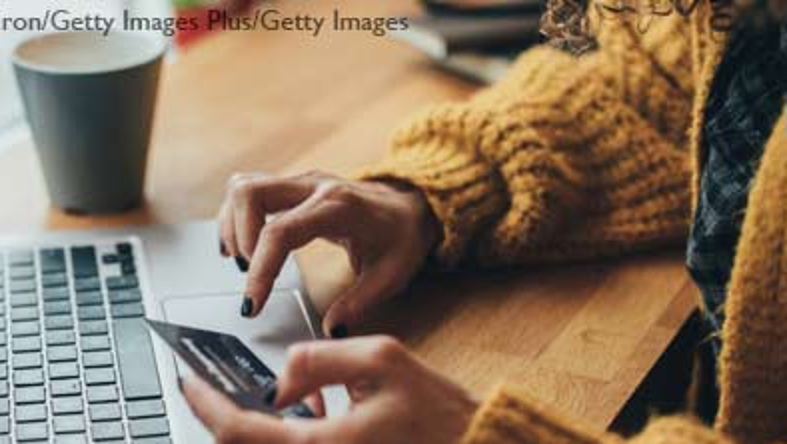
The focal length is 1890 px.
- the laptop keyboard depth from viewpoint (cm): 162
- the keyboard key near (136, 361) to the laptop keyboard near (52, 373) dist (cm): 7
